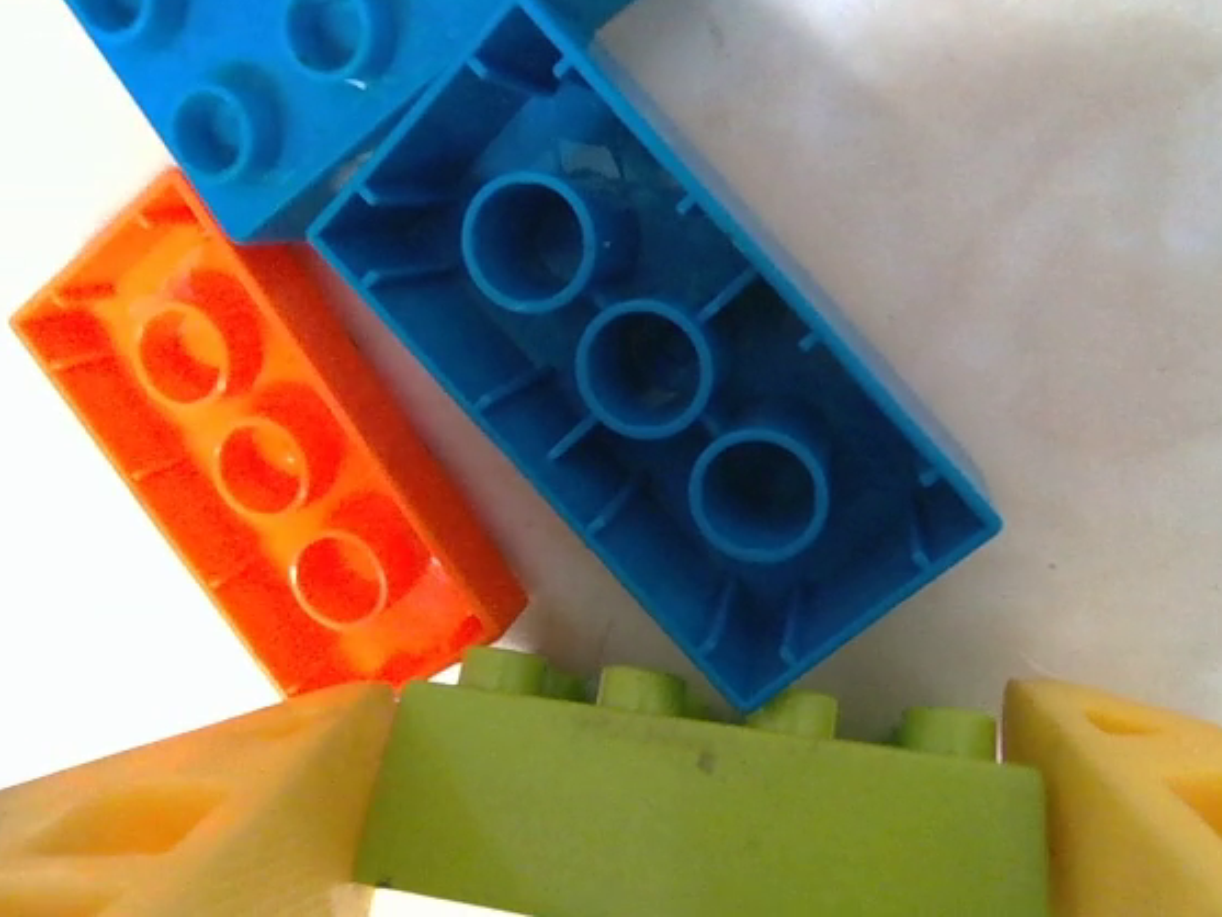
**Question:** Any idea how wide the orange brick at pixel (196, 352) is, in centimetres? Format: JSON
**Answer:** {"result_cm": 3.3}

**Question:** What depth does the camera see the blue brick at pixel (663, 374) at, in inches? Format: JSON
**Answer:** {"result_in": 3.8}

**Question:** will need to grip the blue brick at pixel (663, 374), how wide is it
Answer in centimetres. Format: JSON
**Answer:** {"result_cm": 3.2}

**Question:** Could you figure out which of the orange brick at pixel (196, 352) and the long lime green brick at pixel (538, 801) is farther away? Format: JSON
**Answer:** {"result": "orange brick"}

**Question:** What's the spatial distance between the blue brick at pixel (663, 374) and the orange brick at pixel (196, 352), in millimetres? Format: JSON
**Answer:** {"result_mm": 59}

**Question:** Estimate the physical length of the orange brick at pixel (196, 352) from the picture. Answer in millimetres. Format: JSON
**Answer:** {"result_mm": 63}

